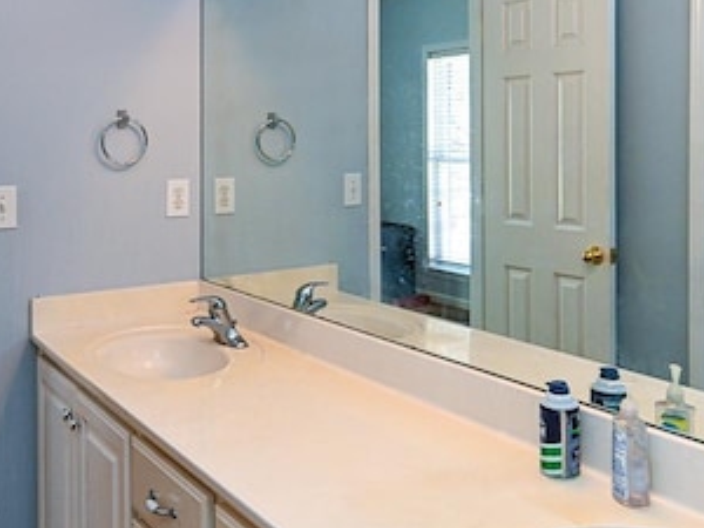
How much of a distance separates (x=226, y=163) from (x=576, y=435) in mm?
1561

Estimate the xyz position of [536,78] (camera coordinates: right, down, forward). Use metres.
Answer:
(0.35, -0.35, 1.70)

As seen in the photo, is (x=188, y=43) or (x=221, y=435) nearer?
(x=221, y=435)

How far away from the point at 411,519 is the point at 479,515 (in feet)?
0.32

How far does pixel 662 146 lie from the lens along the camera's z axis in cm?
148

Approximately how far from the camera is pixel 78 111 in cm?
241

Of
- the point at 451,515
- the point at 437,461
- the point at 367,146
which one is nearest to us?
the point at 451,515

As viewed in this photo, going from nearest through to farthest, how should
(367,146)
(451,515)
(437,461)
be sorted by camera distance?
1. (451,515)
2. (437,461)
3. (367,146)

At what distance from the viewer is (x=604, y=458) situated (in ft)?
4.46

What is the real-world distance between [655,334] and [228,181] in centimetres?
149

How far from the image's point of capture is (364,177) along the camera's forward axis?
225 centimetres

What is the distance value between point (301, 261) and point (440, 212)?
58cm

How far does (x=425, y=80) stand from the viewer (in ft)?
6.53

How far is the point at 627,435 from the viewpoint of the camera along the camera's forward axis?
126cm

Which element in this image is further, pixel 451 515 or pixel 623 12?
pixel 623 12

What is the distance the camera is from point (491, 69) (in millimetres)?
1795

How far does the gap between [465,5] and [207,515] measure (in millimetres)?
1140

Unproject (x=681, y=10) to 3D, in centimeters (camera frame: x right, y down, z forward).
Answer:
(53, -40, 145)

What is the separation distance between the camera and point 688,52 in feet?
4.76

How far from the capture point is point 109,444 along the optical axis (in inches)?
71.4

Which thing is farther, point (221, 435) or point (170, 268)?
point (170, 268)

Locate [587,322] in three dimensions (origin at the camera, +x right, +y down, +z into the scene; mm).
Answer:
(419, 106, 1566)

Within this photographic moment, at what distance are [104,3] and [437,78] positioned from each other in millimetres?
1044
